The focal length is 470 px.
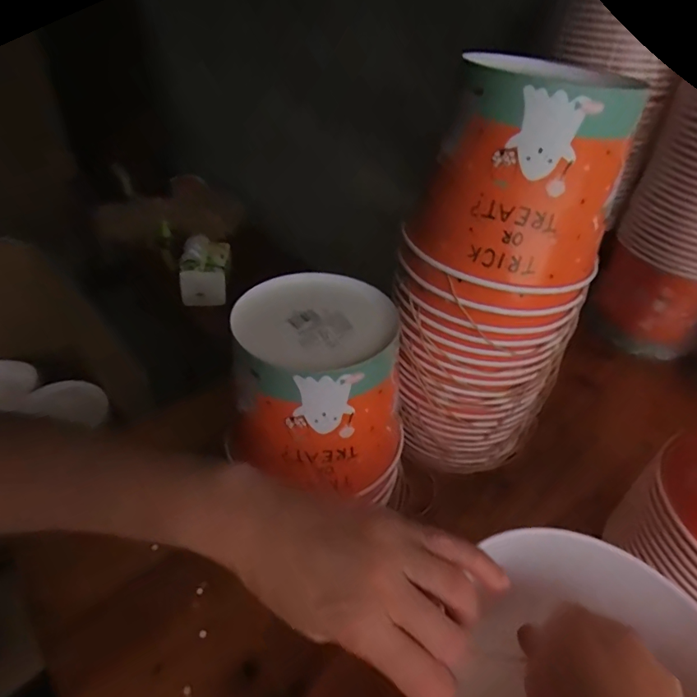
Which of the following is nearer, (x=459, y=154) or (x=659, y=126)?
(x=459, y=154)

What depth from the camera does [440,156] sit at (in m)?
0.350

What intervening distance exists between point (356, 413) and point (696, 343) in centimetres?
53.9

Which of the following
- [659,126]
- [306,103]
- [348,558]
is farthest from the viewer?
[306,103]

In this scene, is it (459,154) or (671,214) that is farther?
(671,214)

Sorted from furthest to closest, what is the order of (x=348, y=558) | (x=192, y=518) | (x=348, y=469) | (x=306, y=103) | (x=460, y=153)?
(x=306, y=103), (x=348, y=469), (x=460, y=153), (x=192, y=518), (x=348, y=558)

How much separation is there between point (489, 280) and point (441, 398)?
12.8 centimetres

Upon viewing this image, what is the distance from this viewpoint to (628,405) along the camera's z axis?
58.8cm

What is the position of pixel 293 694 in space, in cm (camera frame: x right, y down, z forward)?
(-3.9, 24.2, 33.0)

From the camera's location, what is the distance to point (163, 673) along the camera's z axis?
34.9 centimetres

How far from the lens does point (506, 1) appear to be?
24.82 inches

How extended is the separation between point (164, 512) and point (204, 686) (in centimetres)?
17.0

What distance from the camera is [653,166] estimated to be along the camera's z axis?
22.58 inches

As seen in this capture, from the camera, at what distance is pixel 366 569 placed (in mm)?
222

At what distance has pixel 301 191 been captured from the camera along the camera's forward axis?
1.156 m

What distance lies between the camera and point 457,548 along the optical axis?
0.244m

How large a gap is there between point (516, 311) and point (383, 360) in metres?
0.119

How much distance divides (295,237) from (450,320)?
981 mm

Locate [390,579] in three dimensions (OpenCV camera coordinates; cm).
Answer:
(2.0, 10.9, 22.3)

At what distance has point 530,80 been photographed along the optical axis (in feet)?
0.951

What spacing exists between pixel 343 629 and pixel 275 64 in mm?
915

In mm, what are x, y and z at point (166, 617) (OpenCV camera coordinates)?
(-146, 216, 379)

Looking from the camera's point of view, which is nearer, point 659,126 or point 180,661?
point 180,661
